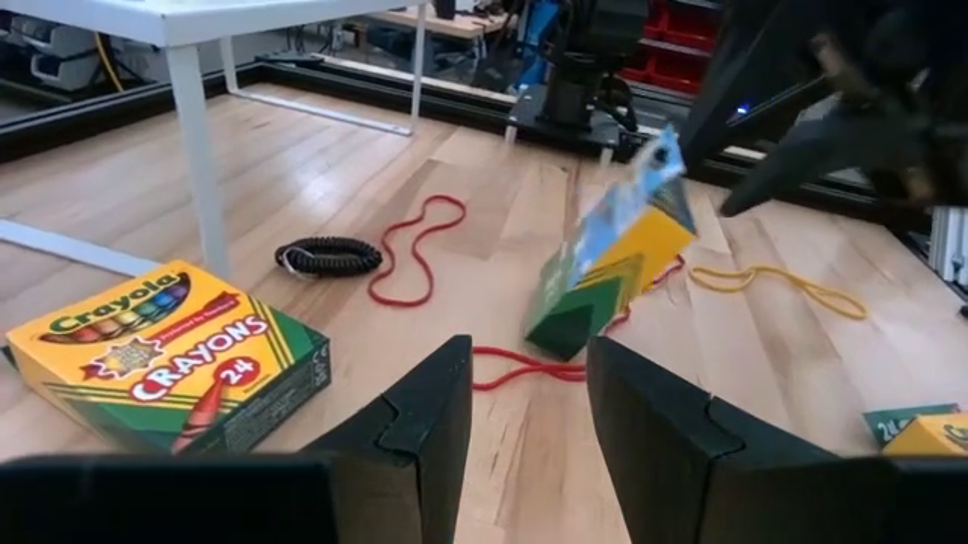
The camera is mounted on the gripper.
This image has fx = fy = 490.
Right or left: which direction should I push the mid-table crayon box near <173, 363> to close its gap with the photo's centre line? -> right
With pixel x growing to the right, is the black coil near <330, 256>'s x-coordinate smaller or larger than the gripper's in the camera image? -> smaller
